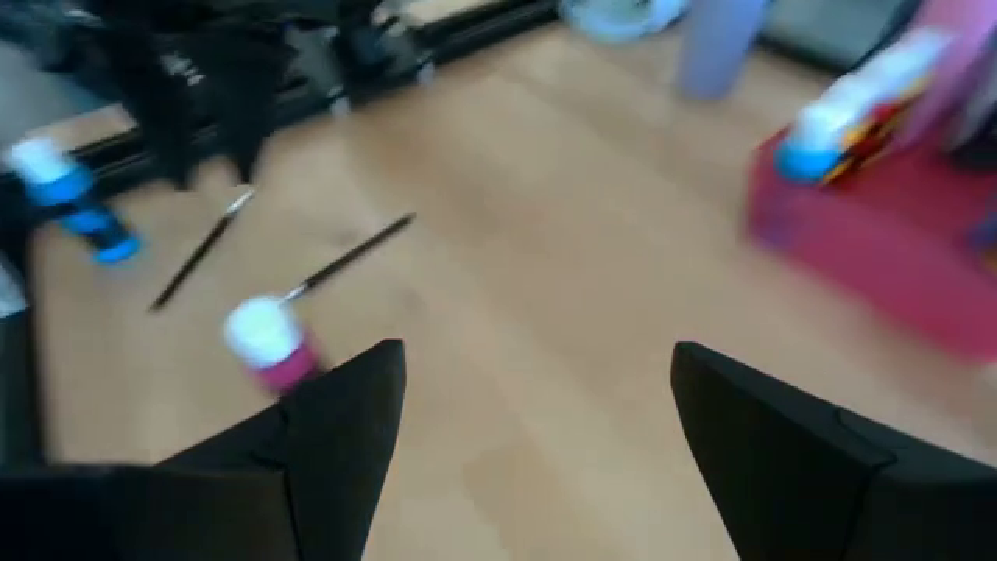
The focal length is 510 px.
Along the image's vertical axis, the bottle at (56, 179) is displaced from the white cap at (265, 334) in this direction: up.
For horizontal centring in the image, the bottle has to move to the right.
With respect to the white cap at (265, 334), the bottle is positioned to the left in the frame.
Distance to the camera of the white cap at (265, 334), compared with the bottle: closer.
